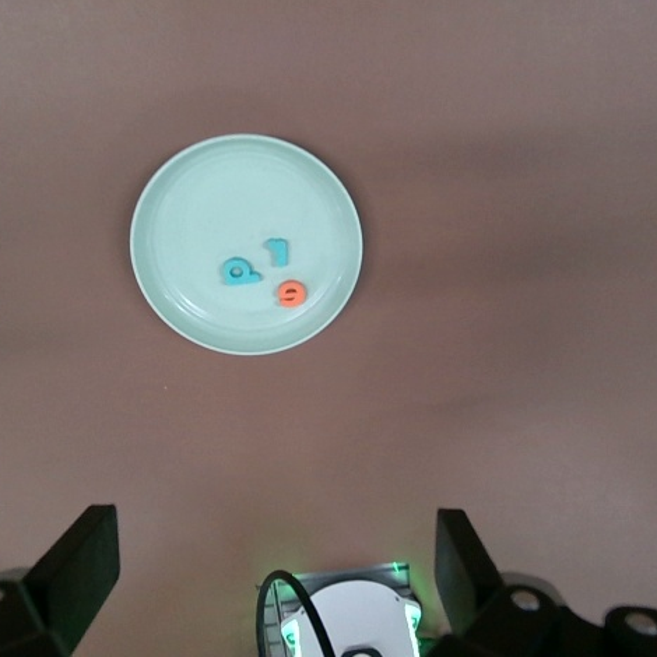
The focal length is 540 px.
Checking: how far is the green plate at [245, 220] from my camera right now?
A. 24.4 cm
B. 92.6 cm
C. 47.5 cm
C
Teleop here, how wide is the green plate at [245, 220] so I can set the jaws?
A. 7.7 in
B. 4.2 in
A
